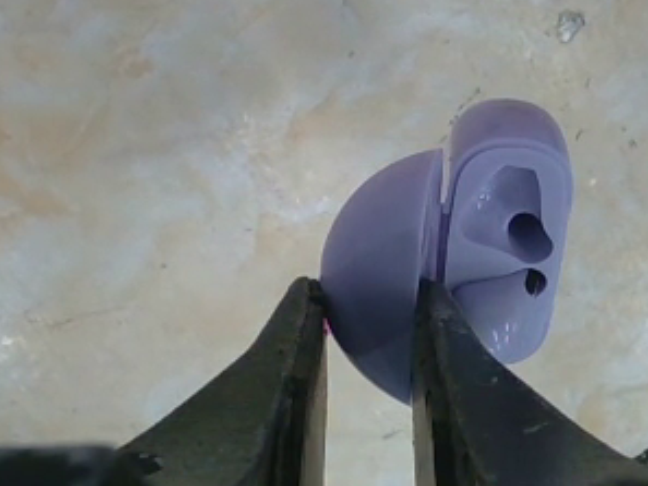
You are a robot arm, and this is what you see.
Is the spot at pixel (166,44) more remote from the camera than the spot at pixel (522,354)? True or false?

True

Is the spot at pixel (129,64) more remote from the camera than the spot at pixel (496,160)? True or false?

True

Is the spot at pixel (343,293) more remote from the camera than the spot at pixel (147,173)? True or false?

False

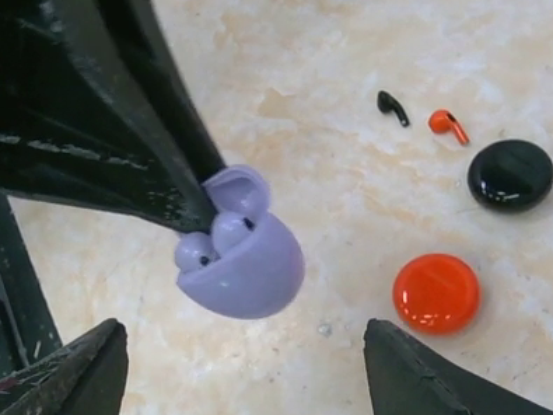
Is the spot at pixel (228,412) more remote from the camera than the spot at pixel (142,66)? True or false?

True

Is the spot at pixel (10,119) more remote from the camera than the spot at pixel (132,283)? True or false?

False

Is the spot at pixel (121,187) more remote from the camera than the spot at pixel (6,372)? True or false?

False

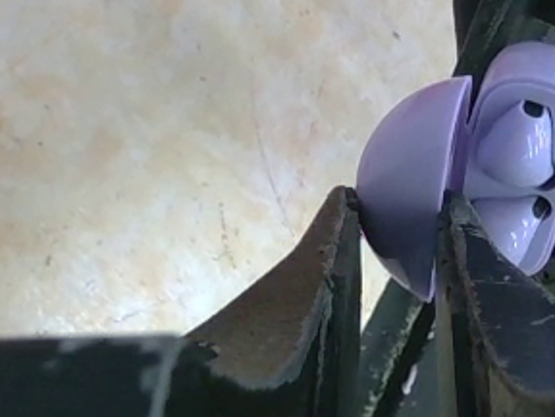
Is the spot at pixel (532,361) more remote from the camera than the spot at pixel (66,10)? True or false?

False

Is the spot at pixel (432,26) more remote from the camera than the spot at pixel (397,165)? True or false?

True

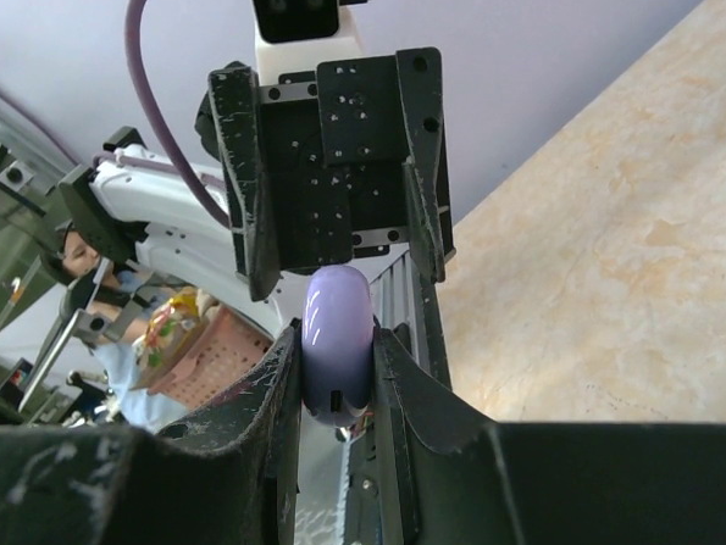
Is the spot at pixel (716,53) more remote from the camera than the spot at pixel (156,187)? True or false?

True

Is the spot at pixel (325,420) more remote from the camera than the spot at pixel (630,317)? True or false?

False

